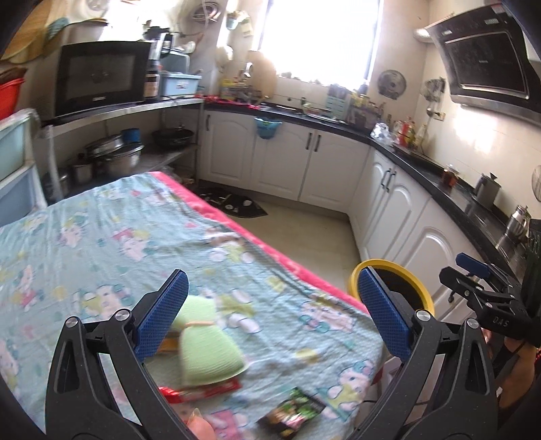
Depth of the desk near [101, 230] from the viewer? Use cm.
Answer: 35.0
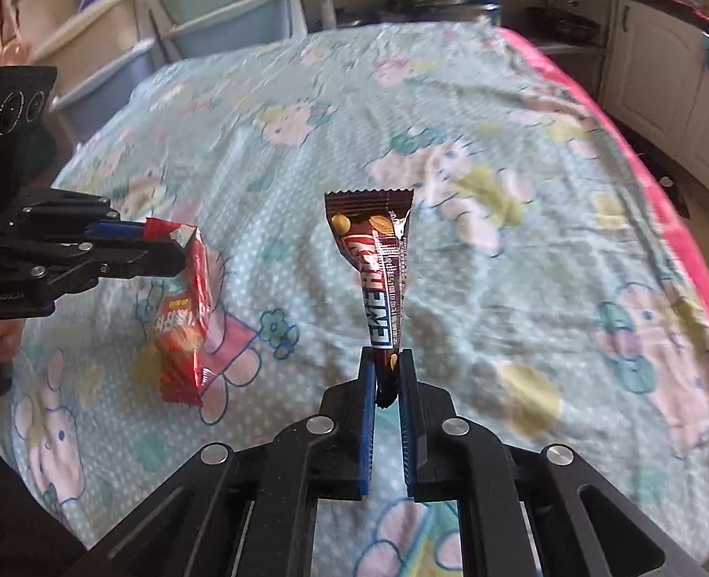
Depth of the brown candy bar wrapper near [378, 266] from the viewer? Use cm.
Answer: 11.2
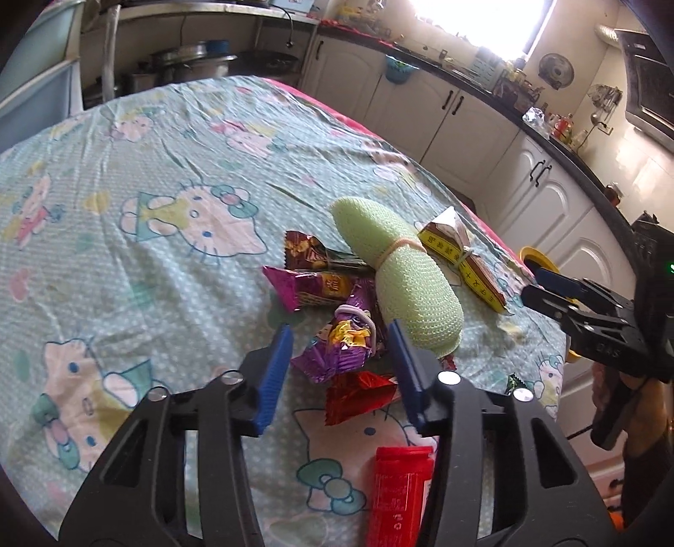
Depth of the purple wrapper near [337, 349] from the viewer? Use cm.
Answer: 11.3
